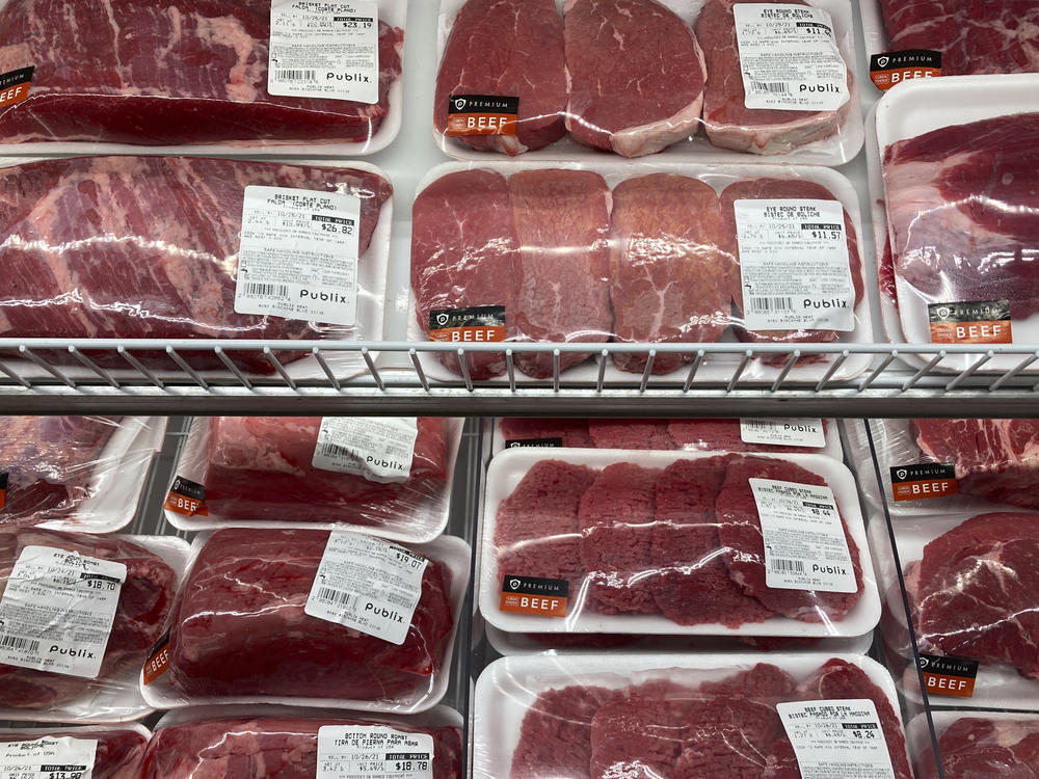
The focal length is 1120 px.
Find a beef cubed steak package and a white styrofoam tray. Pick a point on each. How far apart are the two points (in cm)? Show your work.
Beef cubed steak package: pixel (673, 544), depth ≈ 78.0 cm
White styrofoam tray: pixel (659, 623), depth ≈ 77.0 cm
Gap across the image ≈ 5.4 cm
Depth gap = 78.0 - 77.0 = 1.0 cm
Straight-line distance = √(gap across the image² + depth gap²) = √(5.4² + 1.0²) = 5.5 cm
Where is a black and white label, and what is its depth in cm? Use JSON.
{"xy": [299, 254], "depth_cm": 67.1}
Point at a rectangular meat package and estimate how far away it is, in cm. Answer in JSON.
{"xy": [313, 621], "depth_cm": 75.3}
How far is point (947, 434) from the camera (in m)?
0.83
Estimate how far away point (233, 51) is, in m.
0.75
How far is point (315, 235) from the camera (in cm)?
67.5
